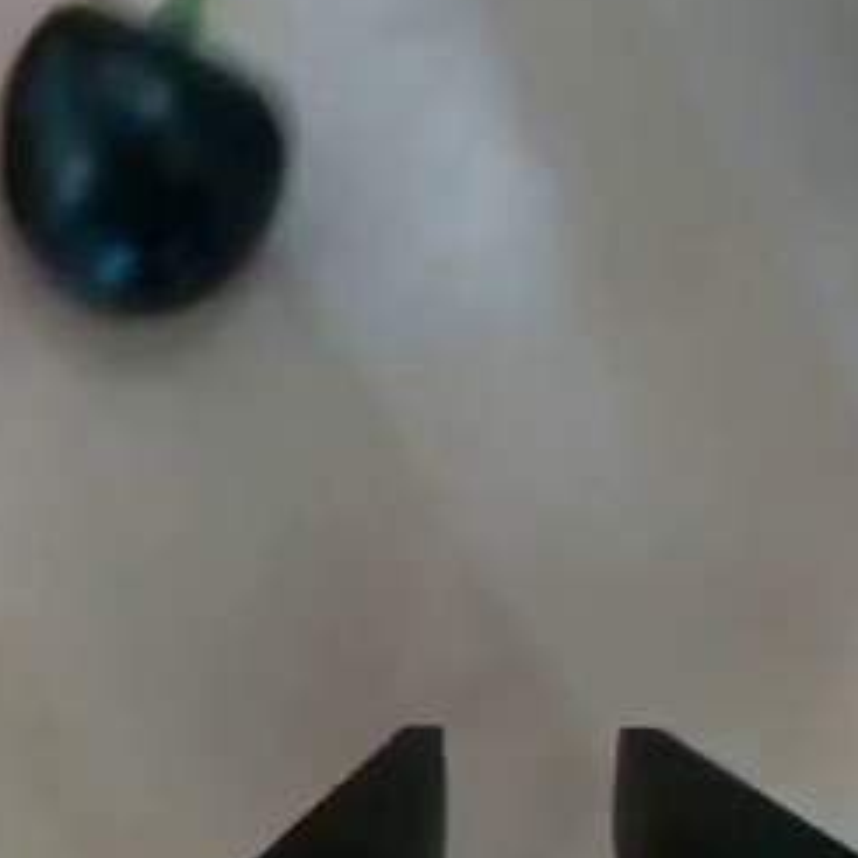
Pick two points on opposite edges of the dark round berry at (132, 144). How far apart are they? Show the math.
Actual size ≈ 2.3 cm
Edges: (3, 183), (268, 105)
Apparent size = √((268 - 3)² + (183 - 105)²) = 276 px
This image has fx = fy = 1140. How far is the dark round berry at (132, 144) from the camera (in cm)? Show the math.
Distance from the camera = focal length × actual size / apparent size = 1140 × 2.3 / 276 = 9.5 cm
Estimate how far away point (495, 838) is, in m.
0.121
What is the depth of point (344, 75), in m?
0.111
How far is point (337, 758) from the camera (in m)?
0.119
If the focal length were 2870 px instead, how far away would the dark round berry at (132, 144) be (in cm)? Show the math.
Distance from the camera = focal length × actual size / apparent size = 2870 × 2.3 / 276 = 23.9 cm
